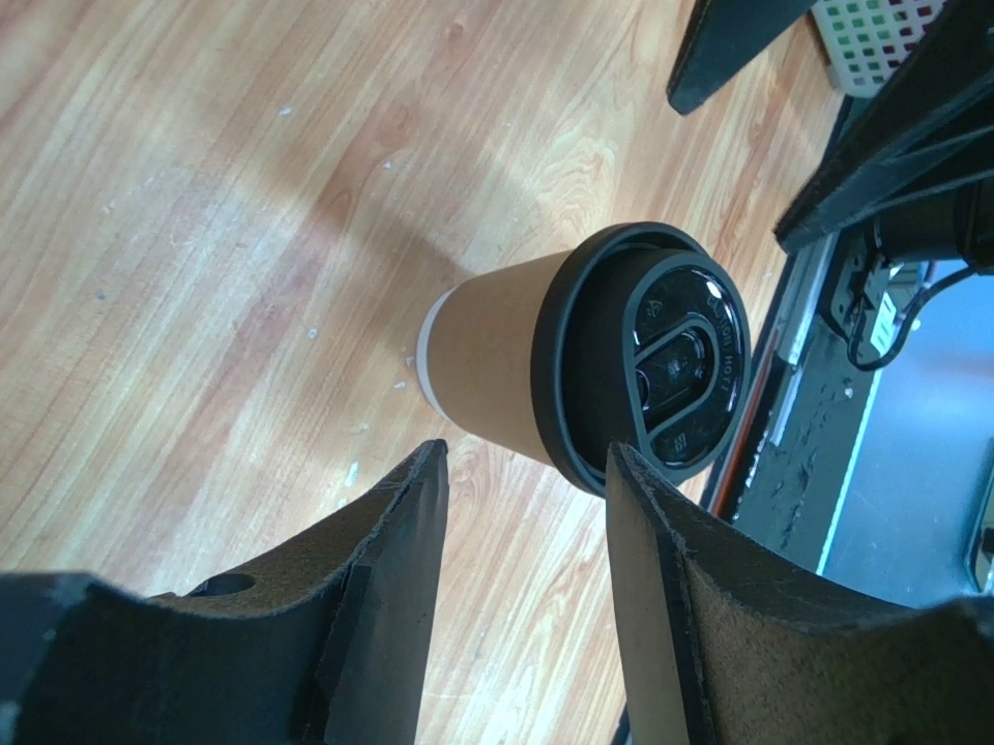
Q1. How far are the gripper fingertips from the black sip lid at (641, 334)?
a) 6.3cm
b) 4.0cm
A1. a

